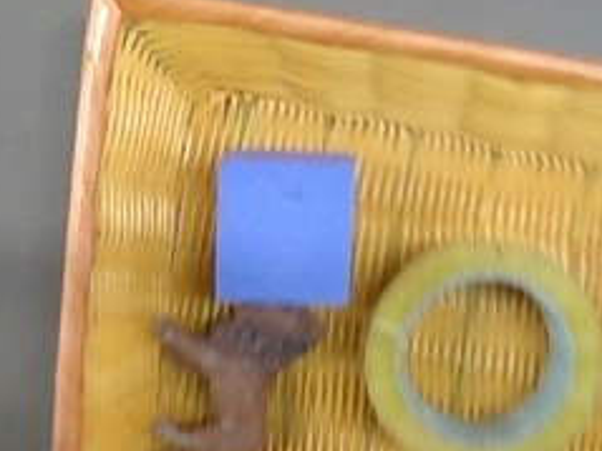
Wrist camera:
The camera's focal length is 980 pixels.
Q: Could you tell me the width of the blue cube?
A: 5.8 cm
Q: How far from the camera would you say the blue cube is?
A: 41.6 cm
